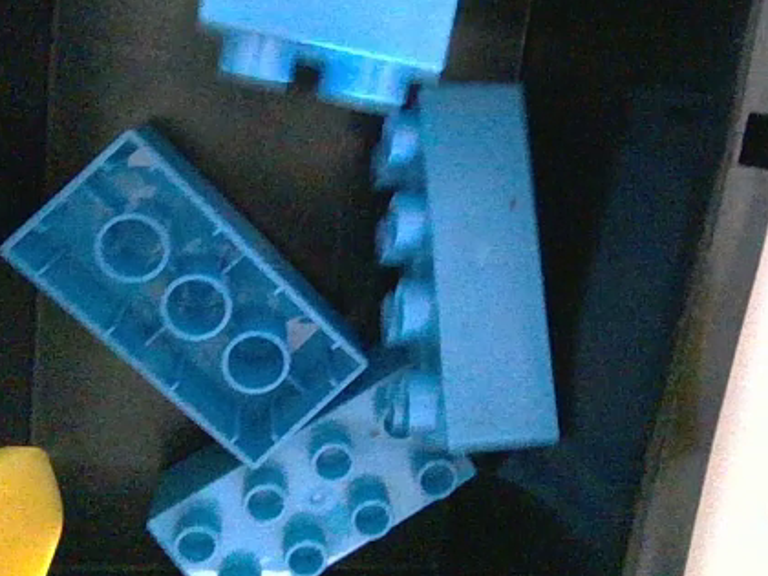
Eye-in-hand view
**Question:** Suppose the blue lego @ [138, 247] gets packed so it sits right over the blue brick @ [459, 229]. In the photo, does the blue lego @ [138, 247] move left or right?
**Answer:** right

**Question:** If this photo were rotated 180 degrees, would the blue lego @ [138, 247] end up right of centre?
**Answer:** yes

